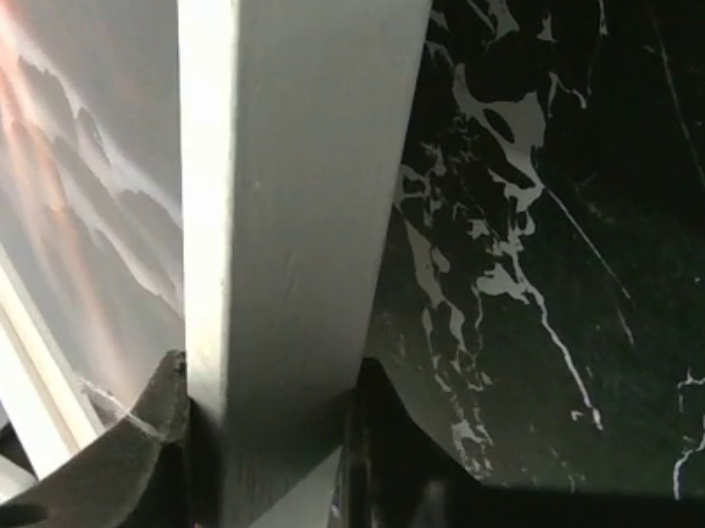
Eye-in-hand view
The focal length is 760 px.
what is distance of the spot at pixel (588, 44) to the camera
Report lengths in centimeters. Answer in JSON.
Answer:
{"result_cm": 14.7}
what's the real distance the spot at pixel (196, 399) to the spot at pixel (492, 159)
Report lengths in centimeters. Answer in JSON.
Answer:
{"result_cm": 10.4}
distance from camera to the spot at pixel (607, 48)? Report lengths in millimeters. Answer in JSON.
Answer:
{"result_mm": 143}
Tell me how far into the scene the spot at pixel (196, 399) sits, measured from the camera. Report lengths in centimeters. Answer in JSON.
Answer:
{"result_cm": 11.1}
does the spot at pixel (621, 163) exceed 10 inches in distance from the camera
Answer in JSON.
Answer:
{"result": false}
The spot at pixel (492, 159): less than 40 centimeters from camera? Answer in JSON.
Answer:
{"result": true}
